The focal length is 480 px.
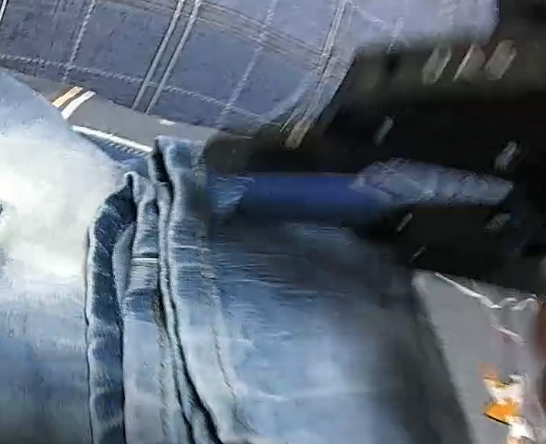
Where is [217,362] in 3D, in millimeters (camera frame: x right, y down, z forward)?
(-16, 43, 139)

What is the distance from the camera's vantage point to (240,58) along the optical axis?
44.6 cm

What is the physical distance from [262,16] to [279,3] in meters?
0.024

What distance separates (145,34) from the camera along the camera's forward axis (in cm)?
39.3

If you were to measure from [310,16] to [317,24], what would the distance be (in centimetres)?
1.1

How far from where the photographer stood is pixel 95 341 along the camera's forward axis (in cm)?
13.4

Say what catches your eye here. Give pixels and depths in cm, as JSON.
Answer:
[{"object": "leg hems", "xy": [170, 372], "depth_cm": 13.2}]

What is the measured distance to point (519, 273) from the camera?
15.3cm

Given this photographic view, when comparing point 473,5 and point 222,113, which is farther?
point 473,5

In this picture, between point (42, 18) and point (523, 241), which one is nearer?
point (523, 241)

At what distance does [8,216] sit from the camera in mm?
156

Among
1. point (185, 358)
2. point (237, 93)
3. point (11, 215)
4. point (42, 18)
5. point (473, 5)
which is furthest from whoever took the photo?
point (473, 5)

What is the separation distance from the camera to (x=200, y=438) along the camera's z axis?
0.119 m

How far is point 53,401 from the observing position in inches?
4.46

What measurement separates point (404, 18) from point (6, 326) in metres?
0.537

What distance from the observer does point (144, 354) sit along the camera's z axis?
13.3cm

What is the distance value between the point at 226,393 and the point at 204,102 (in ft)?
1.208

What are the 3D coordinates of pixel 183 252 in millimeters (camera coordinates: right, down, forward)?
(-31, 11, 164)
